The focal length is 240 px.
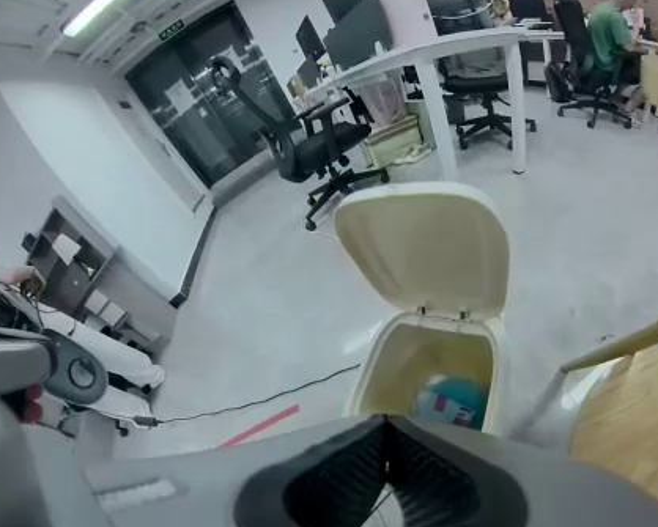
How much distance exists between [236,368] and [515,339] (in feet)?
3.932

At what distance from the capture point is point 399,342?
387mm

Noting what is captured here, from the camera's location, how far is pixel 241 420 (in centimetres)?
87.5

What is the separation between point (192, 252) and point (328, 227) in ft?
5.750

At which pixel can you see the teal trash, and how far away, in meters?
[450, 398], 0.467 meters

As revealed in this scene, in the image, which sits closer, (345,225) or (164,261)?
(345,225)

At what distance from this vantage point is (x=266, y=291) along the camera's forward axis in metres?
1.407

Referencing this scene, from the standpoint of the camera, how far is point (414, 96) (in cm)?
193.7

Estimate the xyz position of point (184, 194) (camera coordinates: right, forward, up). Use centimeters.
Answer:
(-195.3, 311.1, 95.2)

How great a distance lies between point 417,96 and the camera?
195.4 cm

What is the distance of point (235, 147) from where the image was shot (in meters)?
3.724

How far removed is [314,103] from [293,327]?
2.488 m

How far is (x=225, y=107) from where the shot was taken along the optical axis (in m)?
3.387

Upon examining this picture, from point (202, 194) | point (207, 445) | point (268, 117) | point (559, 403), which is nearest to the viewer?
point (559, 403)

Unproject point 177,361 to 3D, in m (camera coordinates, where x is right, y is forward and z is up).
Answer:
(-1.053, 1.456, -0.612)

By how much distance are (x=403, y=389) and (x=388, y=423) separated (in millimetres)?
465

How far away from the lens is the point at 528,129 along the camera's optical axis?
1.367 metres

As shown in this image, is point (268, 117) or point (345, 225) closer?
point (345, 225)
